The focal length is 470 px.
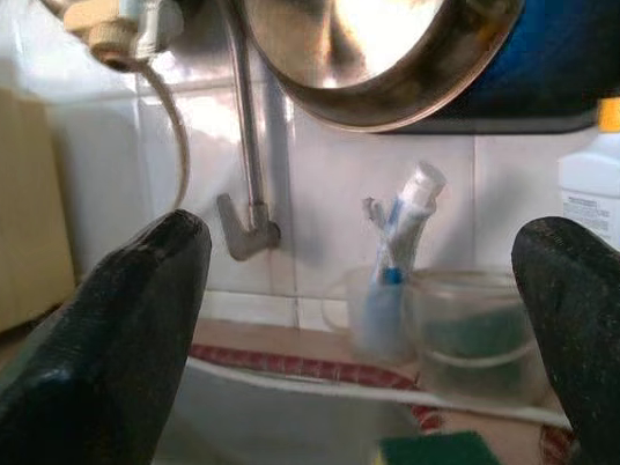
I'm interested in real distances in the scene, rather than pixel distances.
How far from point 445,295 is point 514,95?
0.17 metres

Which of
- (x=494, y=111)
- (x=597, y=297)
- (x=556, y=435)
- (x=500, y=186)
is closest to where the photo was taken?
(x=597, y=297)

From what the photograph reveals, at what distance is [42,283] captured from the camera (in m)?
0.58

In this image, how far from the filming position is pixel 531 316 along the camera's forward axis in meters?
0.09

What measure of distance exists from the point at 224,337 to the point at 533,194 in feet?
1.17

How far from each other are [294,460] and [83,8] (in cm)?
42.6

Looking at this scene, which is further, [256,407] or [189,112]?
[189,112]

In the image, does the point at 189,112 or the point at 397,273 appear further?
the point at 189,112

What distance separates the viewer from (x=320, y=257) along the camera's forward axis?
514 millimetres

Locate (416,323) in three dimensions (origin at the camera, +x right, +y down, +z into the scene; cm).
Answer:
(8.7, 7.2, 37.5)

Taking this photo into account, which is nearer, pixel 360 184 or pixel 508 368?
pixel 508 368

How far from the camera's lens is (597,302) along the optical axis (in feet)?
0.23

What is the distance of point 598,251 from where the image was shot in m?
0.08

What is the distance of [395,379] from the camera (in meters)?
0.42

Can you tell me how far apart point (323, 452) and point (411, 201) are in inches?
9.89

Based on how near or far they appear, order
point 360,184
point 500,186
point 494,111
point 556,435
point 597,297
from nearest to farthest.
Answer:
point 597,297 → point 556,435 → point 494,111 → point 500,186 → point 360,184

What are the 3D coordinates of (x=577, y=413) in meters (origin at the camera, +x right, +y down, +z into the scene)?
(0.045, 0.030, 0.077)

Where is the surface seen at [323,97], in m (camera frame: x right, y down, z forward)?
(0.012, -0.122, 0.411)

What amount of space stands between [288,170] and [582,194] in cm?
28.6

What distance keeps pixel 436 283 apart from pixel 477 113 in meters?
0.15

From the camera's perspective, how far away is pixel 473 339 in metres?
0.34

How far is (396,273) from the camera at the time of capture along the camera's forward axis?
415 mm

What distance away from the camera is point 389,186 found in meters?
0.47
